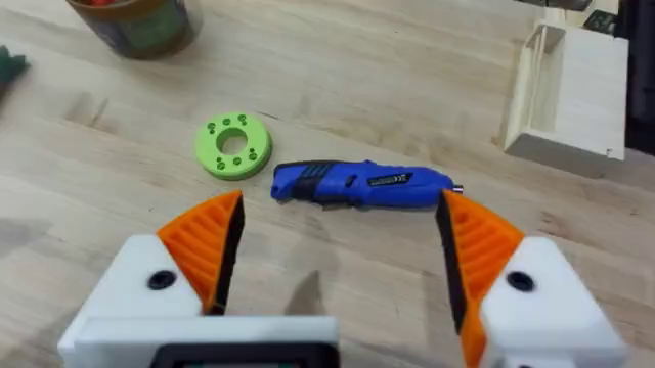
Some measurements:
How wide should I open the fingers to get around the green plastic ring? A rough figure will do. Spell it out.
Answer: nine centimetres
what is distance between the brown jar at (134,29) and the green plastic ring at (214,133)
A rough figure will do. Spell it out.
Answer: seventeen centimetres
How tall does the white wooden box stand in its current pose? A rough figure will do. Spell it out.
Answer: five centimetres
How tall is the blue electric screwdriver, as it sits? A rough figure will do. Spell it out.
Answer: four centimetres
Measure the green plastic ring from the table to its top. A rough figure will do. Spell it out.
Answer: two centimetres
